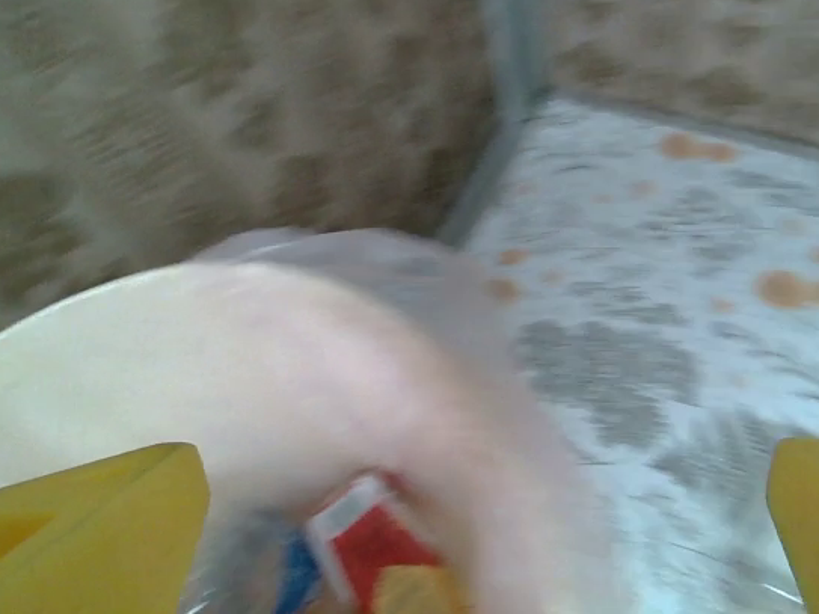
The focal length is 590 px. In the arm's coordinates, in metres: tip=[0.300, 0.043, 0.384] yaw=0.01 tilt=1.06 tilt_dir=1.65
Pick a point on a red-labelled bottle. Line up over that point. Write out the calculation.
Red-labelled bottle: at (364, 546)
Spot straight below the gripper: (519, 542)
Gap right in the picture ≈ -0.112 m
Gap up in the picture ≈ 0.031 m
Picture right, in the arm's axes = (cos(yaw), sin(yaw)) = (cos(0.01), sin(0.01)) = (1.000, 0.010)
Picture up, in the arm's axes = (-sin(yaw), cos(yaw)) = (-0.010, 1.000)
Move = gap right × picture right + gap up × picture up = -0.112 × (1.000, 0.010) + 0.031 × (-0.010, 1.000) = (-0.112, 0.030) m
Target = tip + move = (0.300, 0.043) + (-0.112, 0.030) = (0.188, 0.073) m
Length of the move = √((-0.112)² + 0.030²) = 0.116 m
Lined up before the move (within 0.02 m)? 0.116 ≥ 0.02, so no
